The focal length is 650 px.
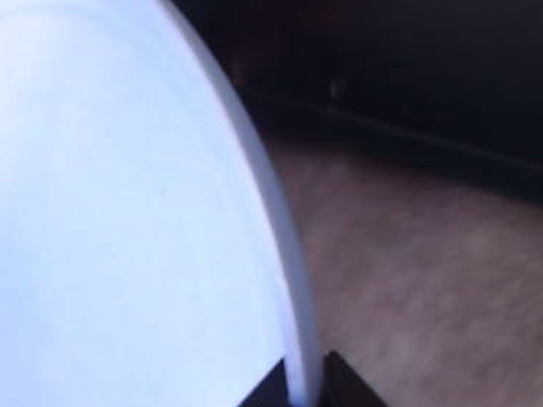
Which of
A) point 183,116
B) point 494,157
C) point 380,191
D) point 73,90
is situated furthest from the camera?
point 380,191

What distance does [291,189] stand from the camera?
247 millimetres

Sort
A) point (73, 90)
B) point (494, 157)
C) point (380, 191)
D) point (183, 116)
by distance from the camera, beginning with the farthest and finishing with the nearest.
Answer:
point (380, 191) → point (494, 157) → point (73, 90) → point (183, 116)

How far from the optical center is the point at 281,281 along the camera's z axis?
0.306 ft

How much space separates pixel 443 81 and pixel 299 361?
0.497 feet

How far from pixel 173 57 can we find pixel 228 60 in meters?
0.173

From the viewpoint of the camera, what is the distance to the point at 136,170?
0.144 meters

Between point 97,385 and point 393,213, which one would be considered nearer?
point 97,385

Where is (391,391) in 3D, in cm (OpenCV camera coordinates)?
(4.0, 6.3, 21.5)

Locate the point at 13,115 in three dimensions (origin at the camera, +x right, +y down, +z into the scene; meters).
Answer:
(-0.067, -0.023, 0.175)

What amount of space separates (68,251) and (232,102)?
0.090m

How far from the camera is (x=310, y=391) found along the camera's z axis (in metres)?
0.097

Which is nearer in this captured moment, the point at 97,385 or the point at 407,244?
the point at 97,385

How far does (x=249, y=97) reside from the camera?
0.850 ft

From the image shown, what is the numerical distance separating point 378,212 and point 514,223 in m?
0.046

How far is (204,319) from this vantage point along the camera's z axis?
0.438 ft

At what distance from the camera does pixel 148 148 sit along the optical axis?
14.0cm

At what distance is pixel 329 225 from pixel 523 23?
9.4 centimetres

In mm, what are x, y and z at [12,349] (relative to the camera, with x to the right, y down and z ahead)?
(-75, 42, 193)

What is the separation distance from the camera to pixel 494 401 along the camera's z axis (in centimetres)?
19.8

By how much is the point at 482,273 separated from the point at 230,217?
0.365 feet

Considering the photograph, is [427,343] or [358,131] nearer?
[427,343]

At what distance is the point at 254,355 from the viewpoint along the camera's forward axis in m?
0.123
